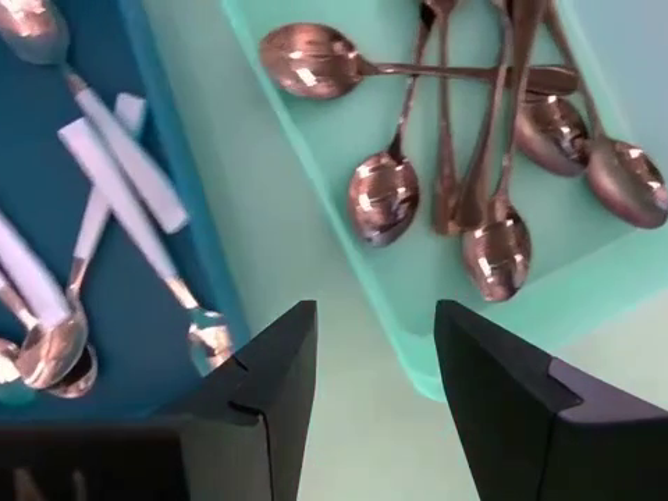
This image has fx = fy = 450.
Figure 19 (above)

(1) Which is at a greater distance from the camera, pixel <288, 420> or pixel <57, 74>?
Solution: pixel <57, 74>
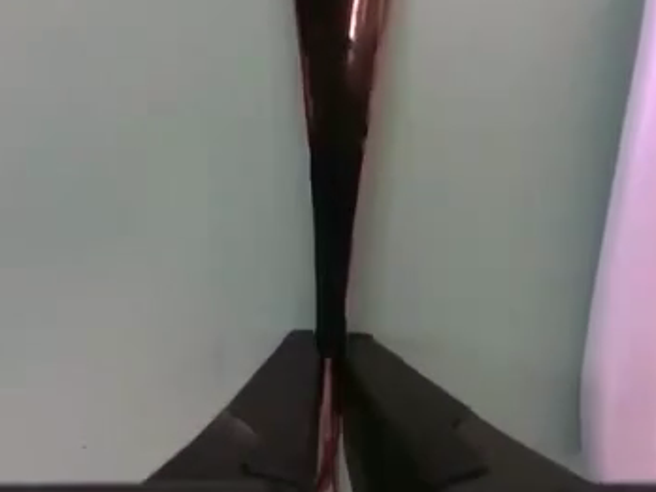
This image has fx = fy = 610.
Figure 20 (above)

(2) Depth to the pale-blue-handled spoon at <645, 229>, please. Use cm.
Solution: 9.1 cm
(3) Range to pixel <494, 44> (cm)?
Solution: 8.3 cm
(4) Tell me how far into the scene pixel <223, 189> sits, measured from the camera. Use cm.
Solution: 8.8 cm
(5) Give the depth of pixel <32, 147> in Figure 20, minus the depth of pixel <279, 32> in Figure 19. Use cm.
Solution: -14.0 cm
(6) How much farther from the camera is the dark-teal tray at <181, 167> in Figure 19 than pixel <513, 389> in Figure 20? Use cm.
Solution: 13.8 cm
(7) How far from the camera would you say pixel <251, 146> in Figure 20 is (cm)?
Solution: 8.5 cm
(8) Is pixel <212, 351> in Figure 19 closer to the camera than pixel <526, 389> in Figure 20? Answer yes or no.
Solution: no
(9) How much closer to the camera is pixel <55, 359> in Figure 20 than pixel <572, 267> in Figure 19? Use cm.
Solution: 15.4 cm
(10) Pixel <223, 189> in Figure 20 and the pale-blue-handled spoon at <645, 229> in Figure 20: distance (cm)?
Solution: 6.1 cm
